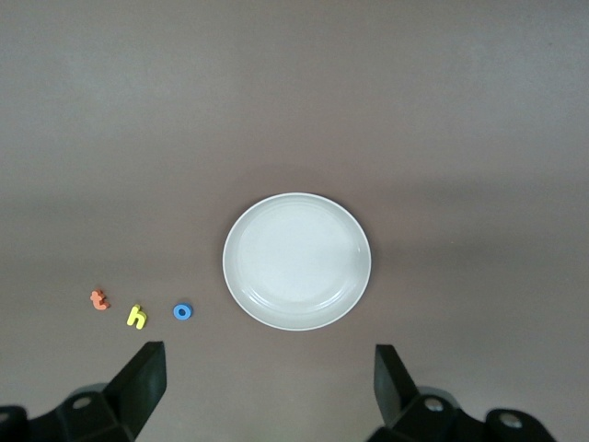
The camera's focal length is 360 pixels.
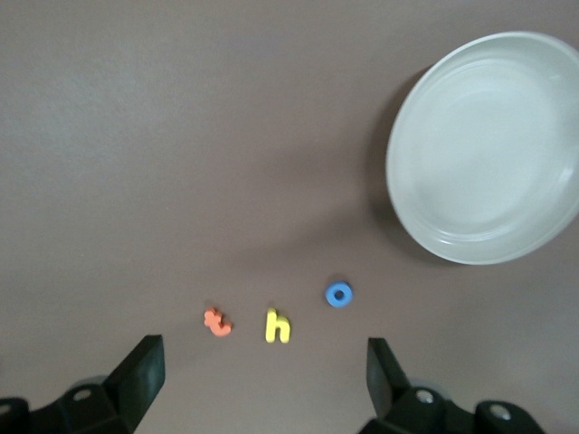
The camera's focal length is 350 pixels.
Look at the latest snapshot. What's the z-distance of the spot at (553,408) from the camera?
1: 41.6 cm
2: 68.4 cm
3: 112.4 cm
1: 41.6 cm
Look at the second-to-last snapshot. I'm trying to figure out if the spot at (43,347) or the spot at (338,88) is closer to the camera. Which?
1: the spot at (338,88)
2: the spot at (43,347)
1: the spot at (338,88)
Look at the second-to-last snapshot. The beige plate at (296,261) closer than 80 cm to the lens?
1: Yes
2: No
1: Yes
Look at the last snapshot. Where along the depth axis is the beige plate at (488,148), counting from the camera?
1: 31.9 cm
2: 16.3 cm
1: 31.9 cm
